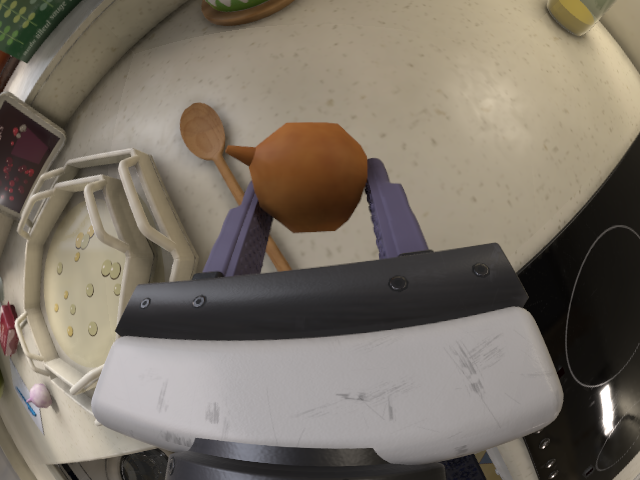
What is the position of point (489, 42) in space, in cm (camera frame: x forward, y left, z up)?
(23.1, -20.8, 24.3)

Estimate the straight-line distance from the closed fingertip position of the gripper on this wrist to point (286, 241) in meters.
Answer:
0.119

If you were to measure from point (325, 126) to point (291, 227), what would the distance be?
0.050 metres

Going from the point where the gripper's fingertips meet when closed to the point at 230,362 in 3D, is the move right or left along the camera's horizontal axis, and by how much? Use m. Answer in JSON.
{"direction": "left", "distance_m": 0.017}

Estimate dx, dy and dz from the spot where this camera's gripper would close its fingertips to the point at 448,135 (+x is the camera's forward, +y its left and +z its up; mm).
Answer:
(90, -129, 72)

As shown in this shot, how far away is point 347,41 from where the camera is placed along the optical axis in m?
0.257

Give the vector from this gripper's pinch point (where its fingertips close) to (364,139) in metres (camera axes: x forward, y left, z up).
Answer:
(0.102, -0.044, 0.065)

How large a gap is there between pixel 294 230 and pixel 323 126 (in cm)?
5.1

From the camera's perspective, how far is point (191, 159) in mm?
279

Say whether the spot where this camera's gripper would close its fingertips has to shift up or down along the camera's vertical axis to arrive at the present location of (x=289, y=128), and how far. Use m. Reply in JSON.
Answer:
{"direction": "up", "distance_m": 0.017}

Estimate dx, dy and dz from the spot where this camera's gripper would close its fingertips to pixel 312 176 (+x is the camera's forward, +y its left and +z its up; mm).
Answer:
(-40, 2, -6)

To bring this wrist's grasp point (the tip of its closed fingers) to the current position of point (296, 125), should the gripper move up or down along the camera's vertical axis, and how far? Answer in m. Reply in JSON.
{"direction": "up", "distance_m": 0.019}

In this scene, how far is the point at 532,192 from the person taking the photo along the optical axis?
223 millimetres

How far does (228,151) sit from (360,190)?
0.204 feet

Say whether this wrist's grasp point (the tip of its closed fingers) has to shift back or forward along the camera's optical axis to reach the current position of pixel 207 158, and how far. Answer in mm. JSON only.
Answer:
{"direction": "forward", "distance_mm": 115}

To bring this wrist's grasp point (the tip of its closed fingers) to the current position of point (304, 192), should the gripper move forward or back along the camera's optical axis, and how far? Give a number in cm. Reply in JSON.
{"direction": "back", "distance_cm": 3.7}

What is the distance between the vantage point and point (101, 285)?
0.285m

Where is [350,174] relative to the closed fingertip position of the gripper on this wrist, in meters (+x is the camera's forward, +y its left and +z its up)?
(-0.035, -0.015, -0.004)

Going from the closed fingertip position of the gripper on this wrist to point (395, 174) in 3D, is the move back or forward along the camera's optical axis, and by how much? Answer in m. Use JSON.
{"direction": "forward", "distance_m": 0.097}

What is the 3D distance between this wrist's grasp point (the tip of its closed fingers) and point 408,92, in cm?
18.0
